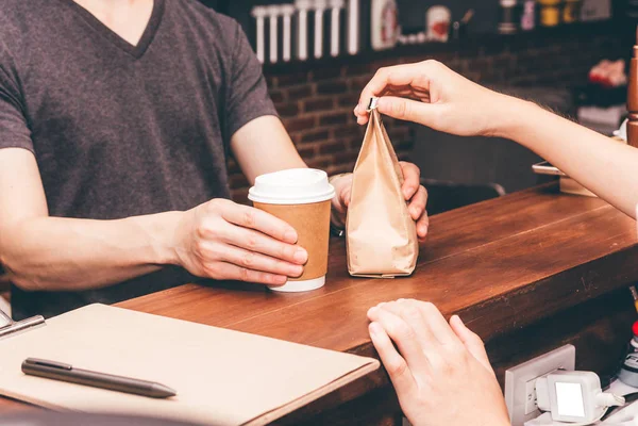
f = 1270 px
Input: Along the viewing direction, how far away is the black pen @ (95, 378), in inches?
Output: 41.4 in, roughly.
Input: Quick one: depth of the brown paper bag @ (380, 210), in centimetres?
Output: Around 128.2 cm.
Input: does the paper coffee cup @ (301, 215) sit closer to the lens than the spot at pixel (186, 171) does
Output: yes
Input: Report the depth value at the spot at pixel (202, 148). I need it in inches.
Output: 67.9 in from the camera.
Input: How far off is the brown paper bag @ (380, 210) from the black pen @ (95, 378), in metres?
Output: They're about 0.366 m apart.
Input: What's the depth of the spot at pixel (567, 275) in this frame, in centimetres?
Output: Depth: 133.3 cm.
